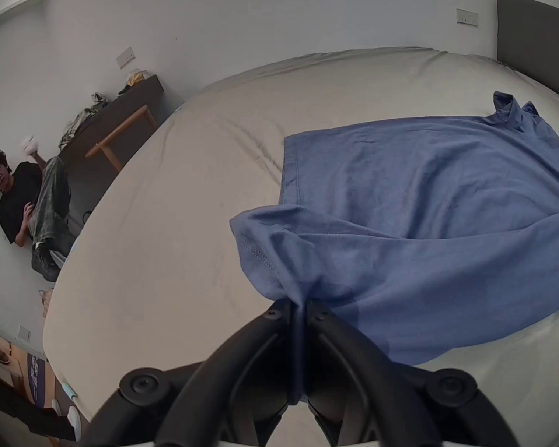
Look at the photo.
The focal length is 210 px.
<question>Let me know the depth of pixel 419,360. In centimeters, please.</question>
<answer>Around 12.3 centimeters.</answer>
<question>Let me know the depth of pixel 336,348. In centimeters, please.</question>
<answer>Around 6.8 centimeters.</answer>
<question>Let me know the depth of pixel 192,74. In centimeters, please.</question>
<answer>Around 104.0 centimeters.</answer>
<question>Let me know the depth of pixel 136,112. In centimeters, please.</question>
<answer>Around 84.8 centimeters.</answer>
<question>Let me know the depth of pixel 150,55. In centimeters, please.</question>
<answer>Around 90.2 centimeters.</answer>
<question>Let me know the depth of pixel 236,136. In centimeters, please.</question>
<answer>Around 44.5 centimeters.</answer>
